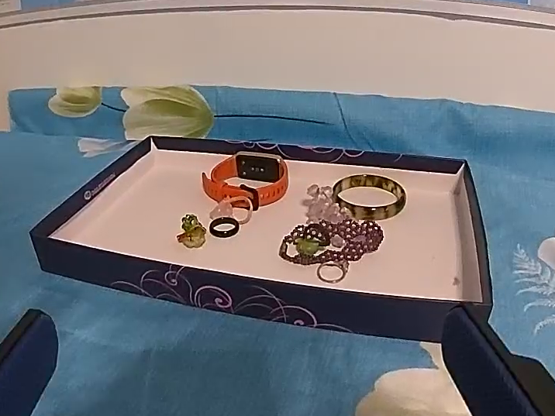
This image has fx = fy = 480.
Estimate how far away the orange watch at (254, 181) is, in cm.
41.3
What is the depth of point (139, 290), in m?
0.290
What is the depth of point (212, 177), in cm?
39.9
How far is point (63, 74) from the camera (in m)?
0.607
